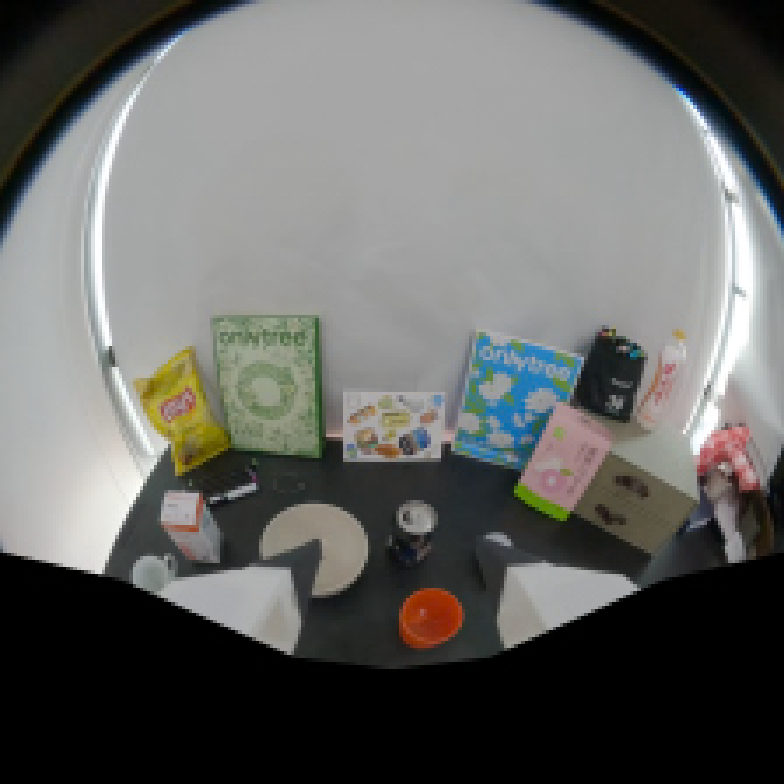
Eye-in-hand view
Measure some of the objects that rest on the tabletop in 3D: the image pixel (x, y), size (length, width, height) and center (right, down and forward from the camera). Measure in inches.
1. white orange box: [187, 519], [3.0, 2.2, 5.0], [-11.4, 8.4, 13.9] in
2. orange bowl: [428, 614], [3.0, 3.0, 3.4], [1.8, 11.6, 11.8] in
3. black soda can: [411, 537], [2.2, 2.0, 4.5], [1.0, 8.5, 15.9] in
4. beige round plate: [344, 544], [5.9, 4.8, 2.3], [-4.5, 9.3, 16.0] in

